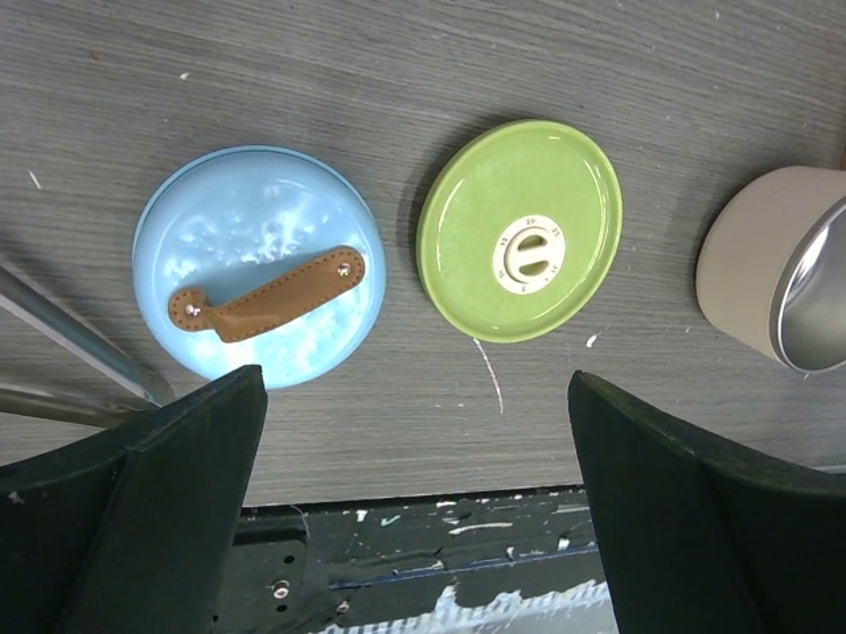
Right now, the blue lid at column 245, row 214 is 106 millimeters from the gripper tips.
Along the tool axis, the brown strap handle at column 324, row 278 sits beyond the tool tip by 72 millimeters.
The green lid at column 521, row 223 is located 141 millimeters from the end effector's fingertips.
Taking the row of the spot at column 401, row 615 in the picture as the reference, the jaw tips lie above it.
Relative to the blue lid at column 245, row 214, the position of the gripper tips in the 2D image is lower.
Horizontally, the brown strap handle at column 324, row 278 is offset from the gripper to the left.
